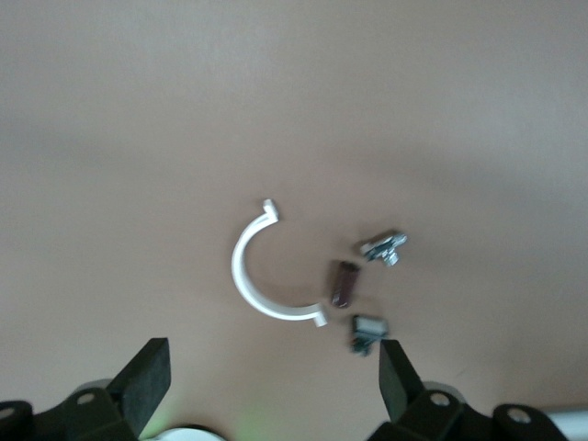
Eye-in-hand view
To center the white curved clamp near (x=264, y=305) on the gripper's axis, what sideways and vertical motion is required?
left 1.5 in, then down 3.4 in
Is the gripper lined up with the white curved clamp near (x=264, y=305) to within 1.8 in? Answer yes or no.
no
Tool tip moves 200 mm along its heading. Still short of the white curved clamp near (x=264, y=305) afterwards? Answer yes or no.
yes
